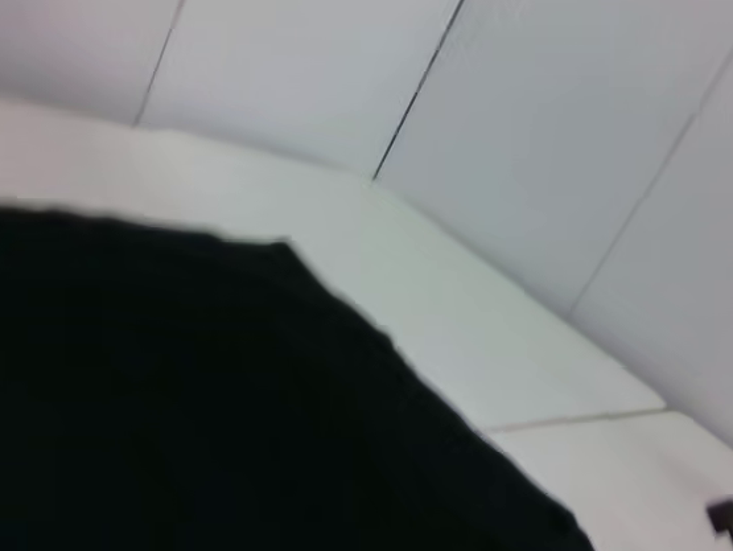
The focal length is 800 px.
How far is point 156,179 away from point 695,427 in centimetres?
64.9

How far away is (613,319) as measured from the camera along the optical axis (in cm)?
101.1

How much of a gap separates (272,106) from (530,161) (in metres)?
0.35

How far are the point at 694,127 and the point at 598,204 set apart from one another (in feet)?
0.46

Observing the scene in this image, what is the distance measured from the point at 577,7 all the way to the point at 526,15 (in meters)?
0.07

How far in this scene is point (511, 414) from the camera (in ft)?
2.35

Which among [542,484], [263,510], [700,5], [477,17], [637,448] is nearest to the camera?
[263,510]

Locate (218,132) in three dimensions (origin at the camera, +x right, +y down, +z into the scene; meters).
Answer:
(-0.195, -0.189, 1.057)

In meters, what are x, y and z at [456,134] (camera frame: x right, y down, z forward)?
(0.129, -0.204, 1.164)

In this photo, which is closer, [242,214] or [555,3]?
[242,214]

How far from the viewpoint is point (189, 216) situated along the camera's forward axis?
77.9 cm

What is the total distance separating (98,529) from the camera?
1.227ft

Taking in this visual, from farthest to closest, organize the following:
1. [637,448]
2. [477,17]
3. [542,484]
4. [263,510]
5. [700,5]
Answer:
1. [477,17]
2. [700,5]
3. [637,448]
4. [542,484]
5. [263,510]

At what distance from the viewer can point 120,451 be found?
42.8 centimetres

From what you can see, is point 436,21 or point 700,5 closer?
point 700,5

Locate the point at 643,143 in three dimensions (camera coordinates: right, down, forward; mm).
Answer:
(333, -159, 983)

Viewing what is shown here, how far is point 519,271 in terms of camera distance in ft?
3.60

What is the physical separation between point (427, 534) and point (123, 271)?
294 mm

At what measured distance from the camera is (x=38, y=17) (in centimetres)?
85.3

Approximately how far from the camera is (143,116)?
98.2cm

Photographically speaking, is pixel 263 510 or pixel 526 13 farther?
pixel 526 13

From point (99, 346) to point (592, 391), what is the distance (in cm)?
54.5

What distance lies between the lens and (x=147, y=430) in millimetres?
452
